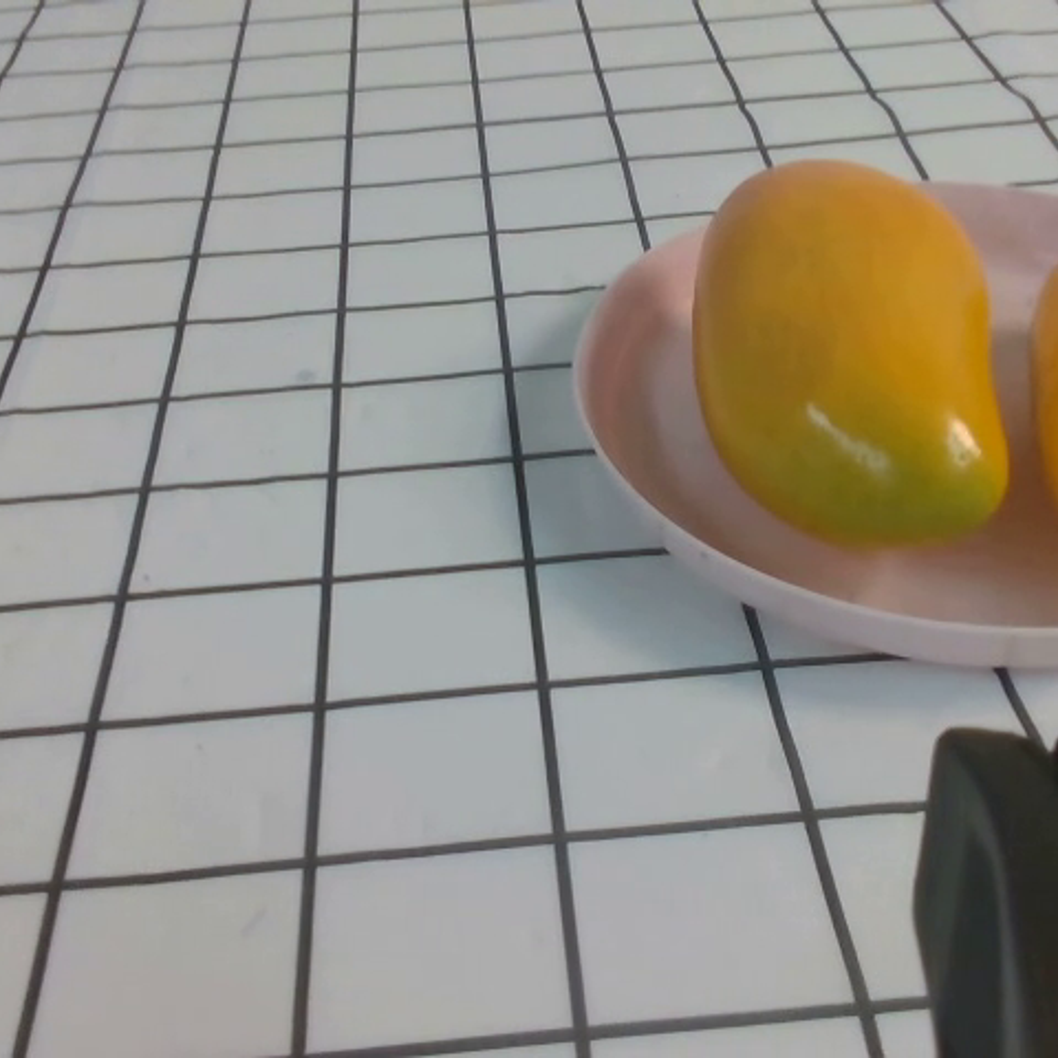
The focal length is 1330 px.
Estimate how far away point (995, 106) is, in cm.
48.5
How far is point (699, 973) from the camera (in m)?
0.238
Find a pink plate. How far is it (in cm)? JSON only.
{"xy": [651, 474], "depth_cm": 33.3}
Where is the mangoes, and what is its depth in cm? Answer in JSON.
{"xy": [851, 351], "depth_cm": 27.9}
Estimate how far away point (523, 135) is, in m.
0.488
